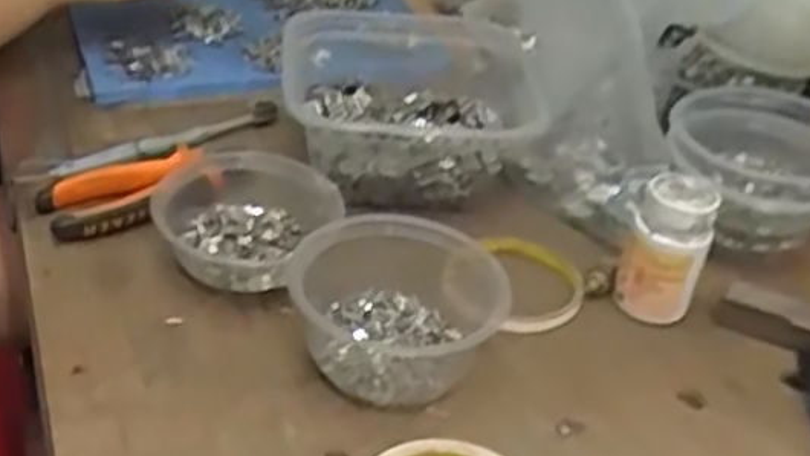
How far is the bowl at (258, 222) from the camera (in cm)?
66.0
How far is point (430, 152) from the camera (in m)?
0.727
